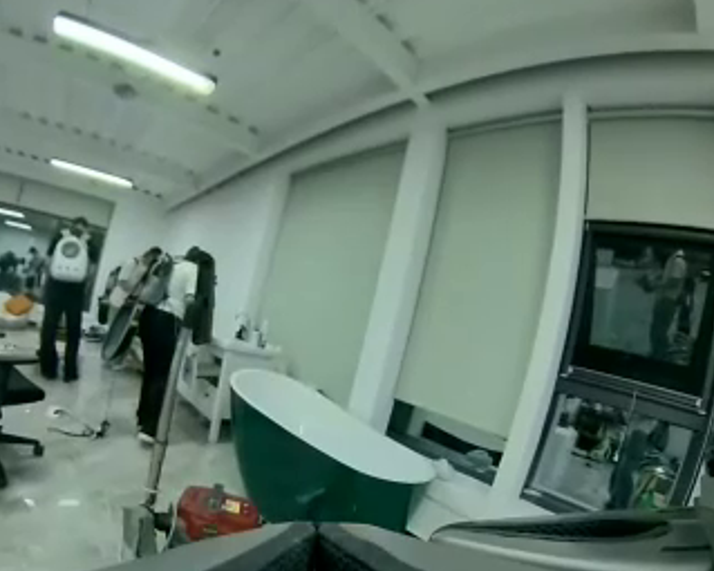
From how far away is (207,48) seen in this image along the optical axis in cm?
222.5

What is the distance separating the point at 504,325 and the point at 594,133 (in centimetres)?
120.0

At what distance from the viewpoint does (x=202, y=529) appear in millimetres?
720

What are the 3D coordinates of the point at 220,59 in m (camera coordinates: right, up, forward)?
(-0.993, 1.813, 2.364)

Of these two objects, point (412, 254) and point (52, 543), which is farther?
point (412, 254)

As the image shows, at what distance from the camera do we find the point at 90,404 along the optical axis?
7.011ft

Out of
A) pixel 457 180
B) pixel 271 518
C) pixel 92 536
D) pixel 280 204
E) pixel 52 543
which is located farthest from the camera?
pixel 280 204

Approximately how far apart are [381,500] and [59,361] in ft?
11.563

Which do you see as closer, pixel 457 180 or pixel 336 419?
pixel 336 419

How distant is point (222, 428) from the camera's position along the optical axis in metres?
2.471

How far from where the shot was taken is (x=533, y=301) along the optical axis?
1.716 m

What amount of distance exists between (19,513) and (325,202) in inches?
119.76

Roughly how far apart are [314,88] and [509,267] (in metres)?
2.064

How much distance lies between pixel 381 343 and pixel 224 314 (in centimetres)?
209.7

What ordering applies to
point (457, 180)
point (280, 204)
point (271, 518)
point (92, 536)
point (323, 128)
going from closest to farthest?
point (92, 536), point (271, 518), point (457, 180), point (323, 128), point (280, 204)

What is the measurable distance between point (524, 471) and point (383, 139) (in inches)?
97.61

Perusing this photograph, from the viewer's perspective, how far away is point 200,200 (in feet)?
15.951

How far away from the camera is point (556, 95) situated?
5.786ft

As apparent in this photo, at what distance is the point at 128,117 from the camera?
127.74 inches

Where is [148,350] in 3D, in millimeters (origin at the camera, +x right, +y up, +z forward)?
(-1408, -401, 2002)

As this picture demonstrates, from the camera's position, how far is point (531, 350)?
164.6 cm

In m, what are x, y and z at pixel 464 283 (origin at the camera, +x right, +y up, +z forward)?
(0.633, 0.023, 2.003)

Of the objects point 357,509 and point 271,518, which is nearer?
point 357,509
